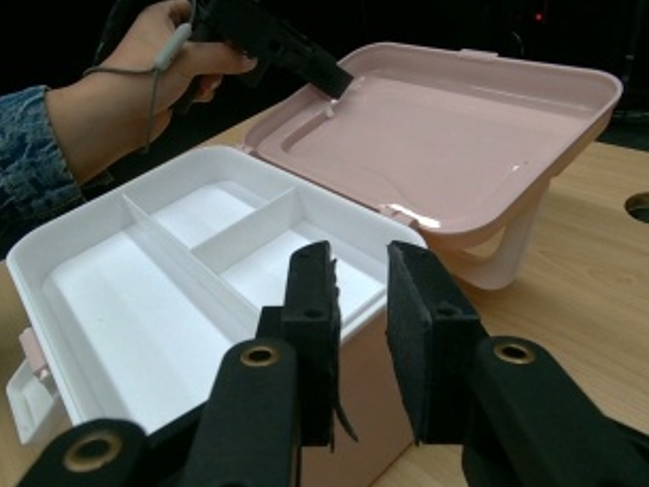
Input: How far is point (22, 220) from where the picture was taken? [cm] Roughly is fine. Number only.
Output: 31
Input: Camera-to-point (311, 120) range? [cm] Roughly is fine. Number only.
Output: 38
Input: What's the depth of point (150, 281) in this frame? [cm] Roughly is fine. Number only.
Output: 27
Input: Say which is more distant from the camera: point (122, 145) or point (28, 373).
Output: point (122, 145)
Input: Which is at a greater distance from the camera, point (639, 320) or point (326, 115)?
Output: point (326, 115)
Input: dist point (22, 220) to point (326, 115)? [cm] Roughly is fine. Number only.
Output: 24
